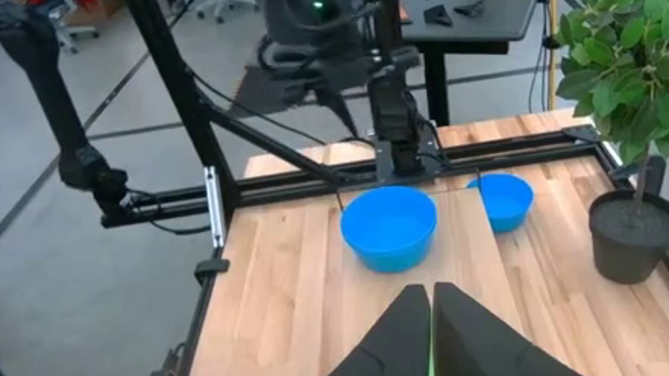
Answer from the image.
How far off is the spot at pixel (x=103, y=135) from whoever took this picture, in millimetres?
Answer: Estimated at 3285 mm.
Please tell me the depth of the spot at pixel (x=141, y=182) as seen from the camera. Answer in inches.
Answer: It's roughly 108.4 in from the lens.
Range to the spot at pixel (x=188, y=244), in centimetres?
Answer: Roughly 228.6 cm from the viewpoint.
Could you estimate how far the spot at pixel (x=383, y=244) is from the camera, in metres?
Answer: 0.629 m.
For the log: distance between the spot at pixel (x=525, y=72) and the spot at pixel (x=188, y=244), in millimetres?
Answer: Around 2069 mm.
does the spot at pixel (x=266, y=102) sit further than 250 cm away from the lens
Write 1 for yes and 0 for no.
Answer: 1
